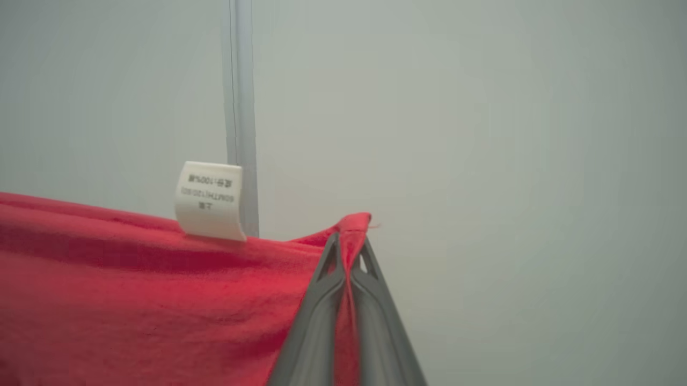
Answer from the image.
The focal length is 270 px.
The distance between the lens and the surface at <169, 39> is 48cm.
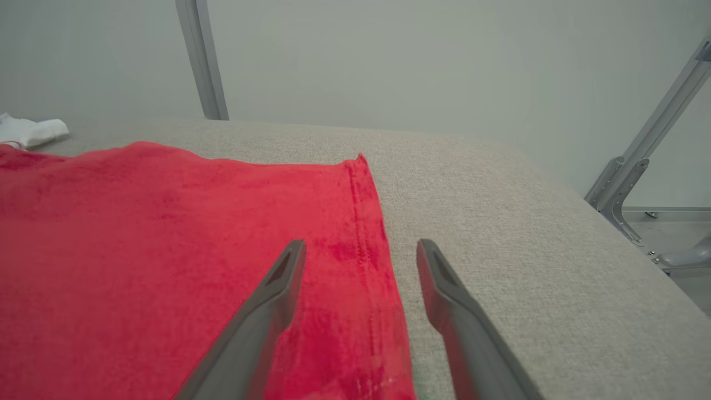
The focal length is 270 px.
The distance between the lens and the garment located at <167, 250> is 14cm.
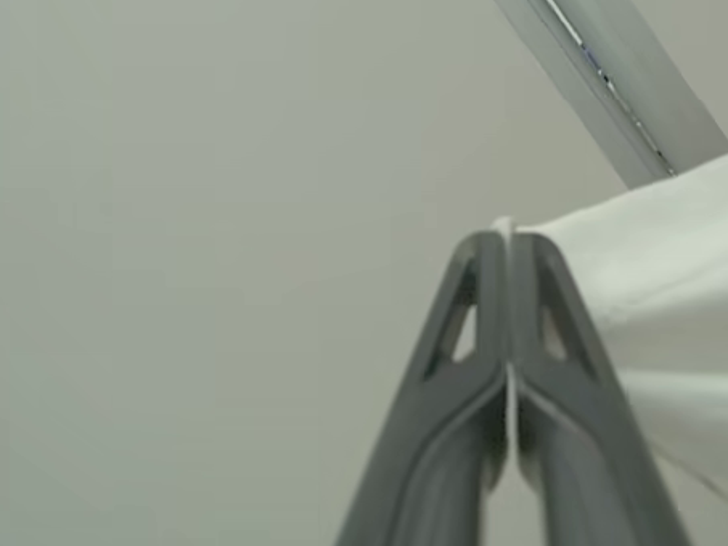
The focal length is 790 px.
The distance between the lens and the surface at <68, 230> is 48cm.
